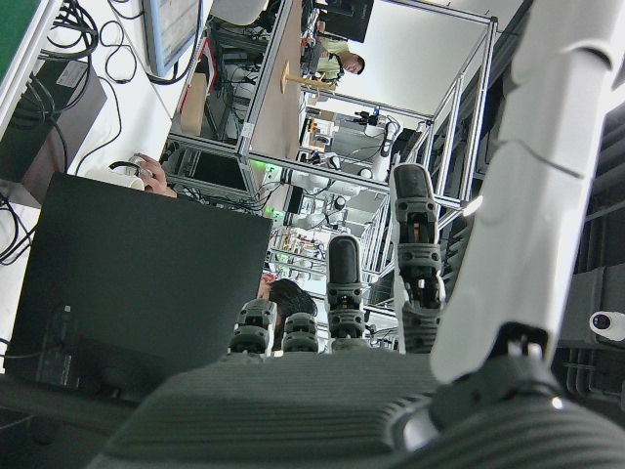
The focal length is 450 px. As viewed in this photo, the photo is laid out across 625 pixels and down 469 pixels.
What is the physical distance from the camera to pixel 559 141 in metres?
0.080

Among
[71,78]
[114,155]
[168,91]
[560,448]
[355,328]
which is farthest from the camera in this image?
[168,91]

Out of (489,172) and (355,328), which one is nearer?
(489,172)

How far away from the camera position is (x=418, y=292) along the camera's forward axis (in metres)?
0.181

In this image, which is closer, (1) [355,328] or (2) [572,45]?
(2) [572,45]

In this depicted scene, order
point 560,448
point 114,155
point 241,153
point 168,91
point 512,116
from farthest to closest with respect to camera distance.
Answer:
1. point 241,153
2. point 168,91
3. point 114,155
4. point 512,116
5. point 560,448

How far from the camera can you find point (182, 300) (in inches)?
23.99

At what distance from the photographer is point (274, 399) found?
85 millimetres

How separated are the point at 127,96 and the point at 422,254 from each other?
37.65 inches

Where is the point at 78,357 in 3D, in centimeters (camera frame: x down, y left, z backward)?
(16.2, 31.8, -61.2)

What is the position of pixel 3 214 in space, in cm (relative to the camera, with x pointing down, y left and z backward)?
(-3.4, 45.8, -66.6)

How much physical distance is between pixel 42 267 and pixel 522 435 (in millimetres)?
675

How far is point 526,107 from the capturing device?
0.277ft

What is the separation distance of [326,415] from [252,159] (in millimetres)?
2352

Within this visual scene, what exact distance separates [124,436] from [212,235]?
0.538m

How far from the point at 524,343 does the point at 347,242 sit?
0.179 meters

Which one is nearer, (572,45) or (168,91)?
(572,45)

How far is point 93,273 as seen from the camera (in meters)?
0.611

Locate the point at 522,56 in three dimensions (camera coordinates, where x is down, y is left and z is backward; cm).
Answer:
(-3.6, -4.2, -9.0)

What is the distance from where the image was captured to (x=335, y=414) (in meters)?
0.080

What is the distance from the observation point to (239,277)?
2.002 feet

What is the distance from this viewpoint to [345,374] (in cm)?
9.5
